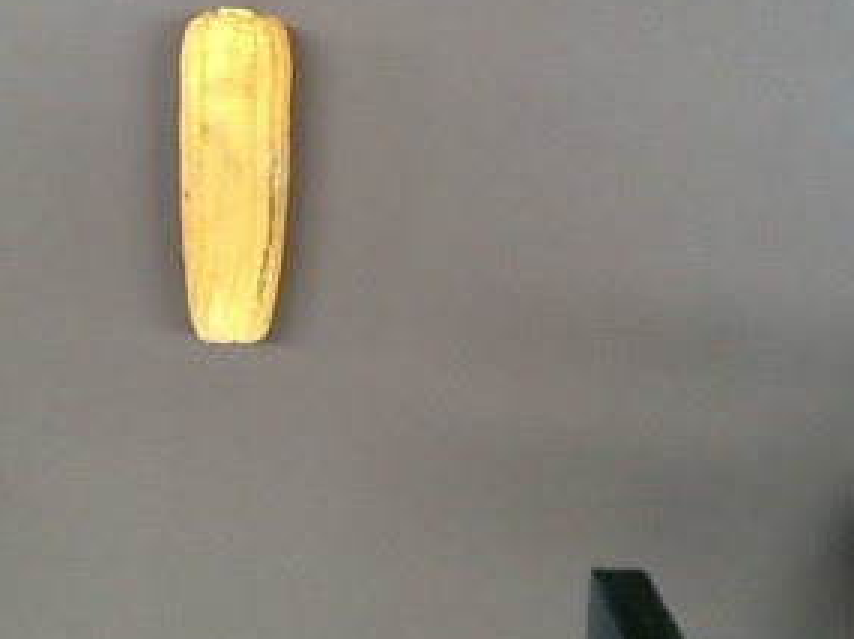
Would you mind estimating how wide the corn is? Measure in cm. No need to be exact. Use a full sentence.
From the image, the width of the corn is estimated at 5 cm.

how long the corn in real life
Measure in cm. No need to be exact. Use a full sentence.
The true length of the corn, not its pixel size, is 15 cm.

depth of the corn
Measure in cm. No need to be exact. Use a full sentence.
The corn lies at roughly 51 cm from the camera.

